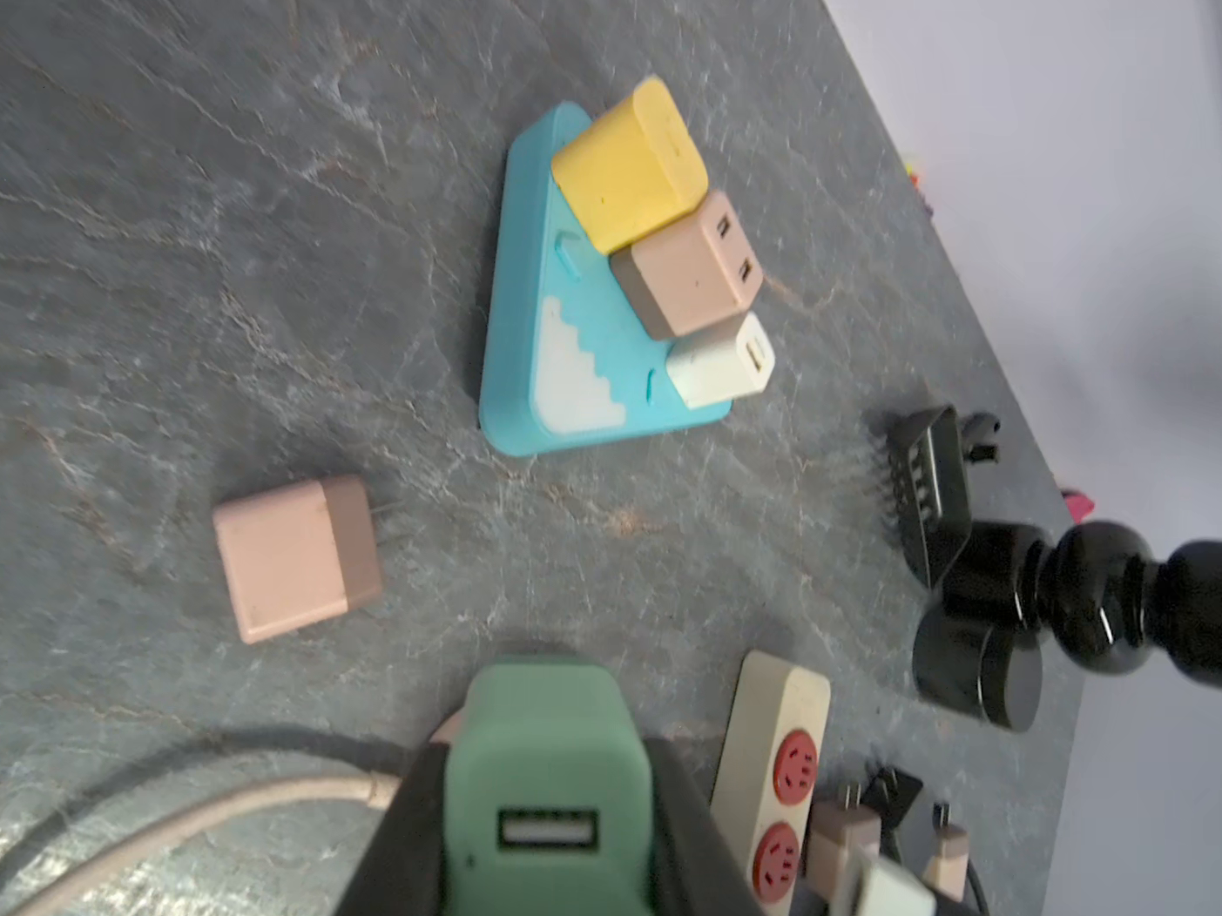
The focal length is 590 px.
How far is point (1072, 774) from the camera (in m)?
0.630
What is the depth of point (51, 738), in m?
0.171
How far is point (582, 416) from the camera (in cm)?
21.7
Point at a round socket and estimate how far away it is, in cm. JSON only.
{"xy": [799, 755], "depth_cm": 31.2}
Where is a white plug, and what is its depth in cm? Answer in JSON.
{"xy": [724, 359], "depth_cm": 23.7}
